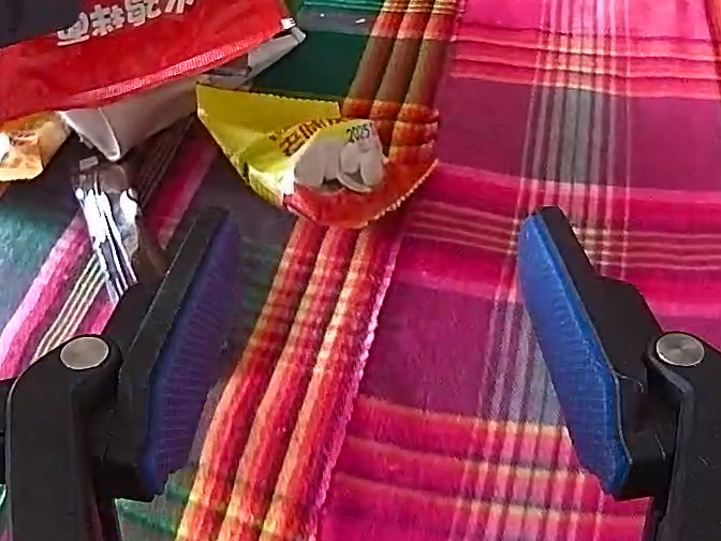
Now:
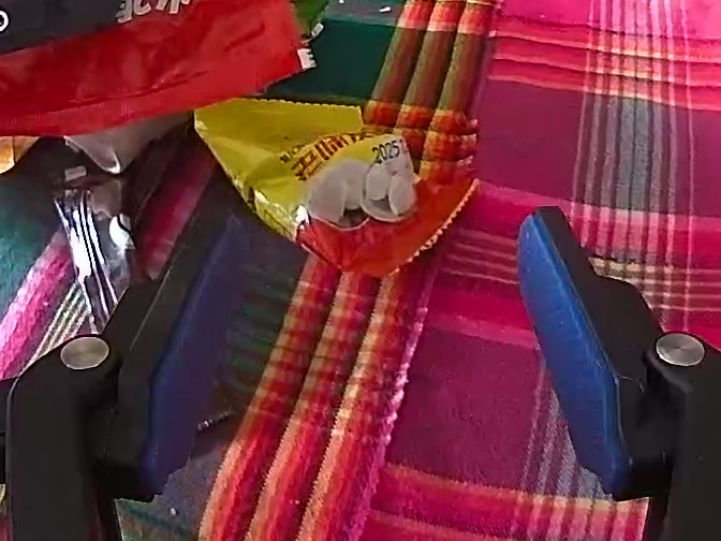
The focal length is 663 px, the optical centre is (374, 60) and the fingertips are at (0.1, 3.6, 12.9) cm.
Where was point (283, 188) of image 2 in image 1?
[272, 161]
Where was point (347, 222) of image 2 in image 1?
[325, 189]
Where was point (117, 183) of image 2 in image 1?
[123, 166]
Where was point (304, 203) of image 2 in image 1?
[289, 171]
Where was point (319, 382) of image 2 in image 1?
[303, 330]
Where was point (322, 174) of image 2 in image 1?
[304, 149]
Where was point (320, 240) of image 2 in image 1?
[302, 204]
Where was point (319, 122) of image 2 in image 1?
[302, 111]
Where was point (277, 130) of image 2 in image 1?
[267, 116]
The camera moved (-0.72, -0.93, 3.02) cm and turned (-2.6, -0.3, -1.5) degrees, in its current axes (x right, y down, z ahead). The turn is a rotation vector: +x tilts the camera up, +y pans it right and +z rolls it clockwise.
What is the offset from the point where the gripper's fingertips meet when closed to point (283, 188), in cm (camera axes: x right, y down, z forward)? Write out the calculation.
In image 1: (272, 161)
Lens distortion: small
With the camera's turn undone = (272, 161) rotated by (2.6, 0.3, 1.5) degrees = (274, 128)
Shift in y = 128 − 188 = -60 px
Pixels from centre = 128 − 60 = 68 px
Depth = (focal length × move down − pixels from centre × move ahead) / shift = (663 × (-0.93) − 68 × 3.02) / (-60) = (-616.59 − 205.36) / (-60) = -821.95 / (-60) = 13.7 cm
Right of the camera = (x − centre x) × depth / focal length = (283 − 374) × 13.7 / 663 = -1.9 cm
Down from the camera = (y − centre y) × depth / focal length = (188 − 60) × 13.7 / 663 = 2.6 cm
From the fingertips = (right, down, depth) − fingertips = (-1.9, 2.6, 13.7) − (0.1, 3.6, 12.9) = (-2.0, -1.0, 0.8) cm
Between the fingers? maybe
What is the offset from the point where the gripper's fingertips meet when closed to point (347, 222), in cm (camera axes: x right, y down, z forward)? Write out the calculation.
In image 1: (325, 189)
Lens distortion: small
With the camera's turn undone = (325, 189) rotated by (2.6, 0.3, 1.5) degrees = (326, 157)
Shift in y = 157 − 222 = -65 px
Pixels from centre = 157 − 60 = 97 px
Depth = (focal length × move down − pixels from centre × move ahead) / shift = (663 × (-0.93) − 97 × 3.02) / (-65) = (-616.59 − 292.94) / (-65) = -909.53 / (-65) = 14.0 cm
Right of the camera = (x − centre x) × depth / focal length = (347 − 374) × 14.0 / 663 = -0.6 cm
Down from the camera = (y − centre y) × depth / focal length = (222 − 60) × 14.0 / 663 = 3.4 cm
From the fingertips = (right, down, depth) − fingertips = (-0.6, 3.4, 14.0) − (0.1, 3.6, 12.9) = (-0.7, -0.2, 1.1) cm
Between the fingers? maybe
